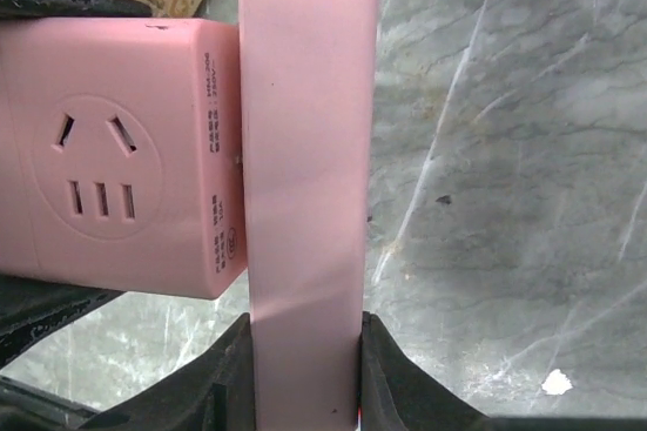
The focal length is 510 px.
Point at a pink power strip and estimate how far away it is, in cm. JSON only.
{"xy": [307, 20], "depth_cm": 10.1}
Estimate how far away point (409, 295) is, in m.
0.213
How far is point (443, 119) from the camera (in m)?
0.199
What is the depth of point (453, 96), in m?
0.196
